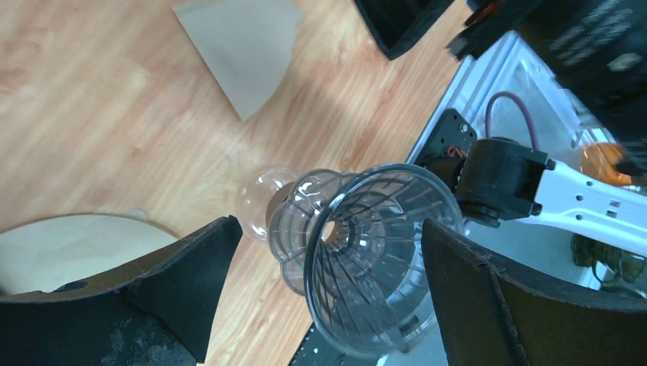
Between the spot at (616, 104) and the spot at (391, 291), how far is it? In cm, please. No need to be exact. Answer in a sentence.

A straight line from the spot at (391, 291) to the spot at (616, 104) would be 15 centimeters long.

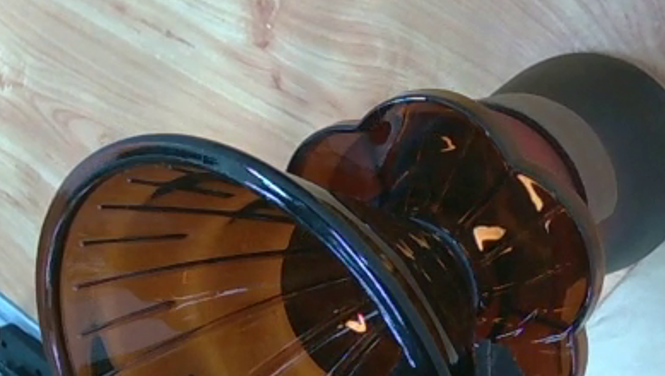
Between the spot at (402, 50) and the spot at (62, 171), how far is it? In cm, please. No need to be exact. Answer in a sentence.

A straight line from the spot at (62, 171) to the spot at (402, 50) would be 27 centimeters long.

